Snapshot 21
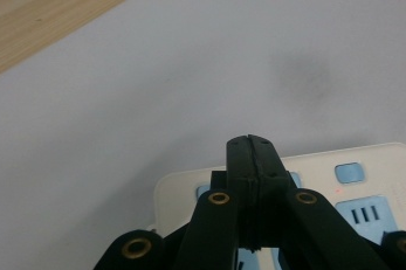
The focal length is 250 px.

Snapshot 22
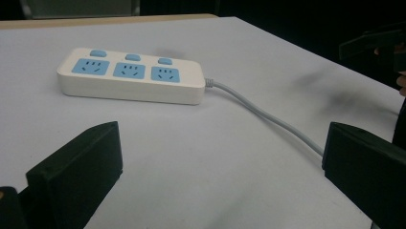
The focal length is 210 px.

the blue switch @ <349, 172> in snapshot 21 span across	1.1 centimetres
